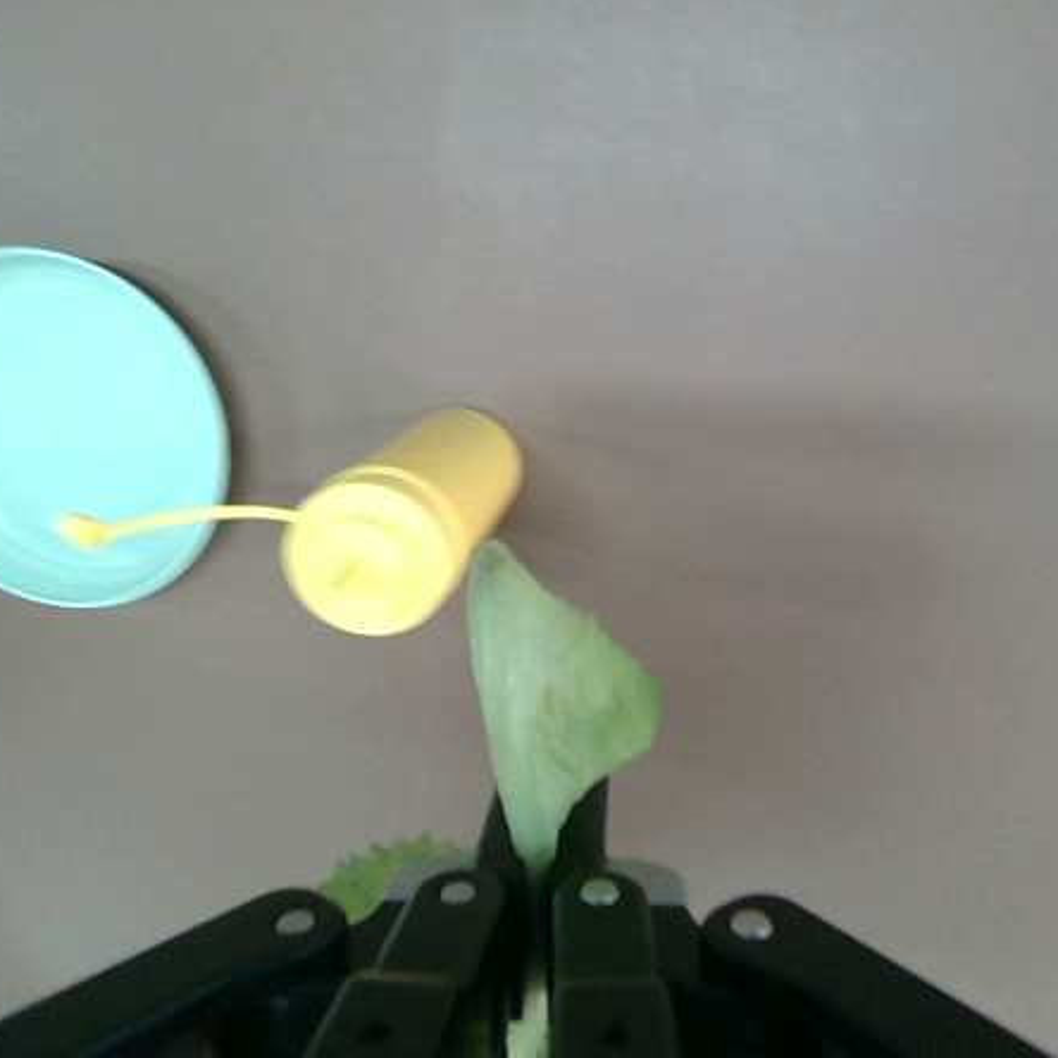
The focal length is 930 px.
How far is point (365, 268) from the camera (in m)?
0.482
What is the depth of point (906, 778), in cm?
53.1
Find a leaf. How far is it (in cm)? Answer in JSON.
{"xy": [568, 701], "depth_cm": 13.0}
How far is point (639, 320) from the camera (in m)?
0.476
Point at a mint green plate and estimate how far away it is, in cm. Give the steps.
Location: (36, 391)
Edges: (48, 251), (48, 601)
Apparent size = 601 − 251 = 350 px
True size ≈ 19.8 cm
Distance = focal length × true size ÷ apparent size = 930 × 19.8 ÷ 350 = 52.6 cm
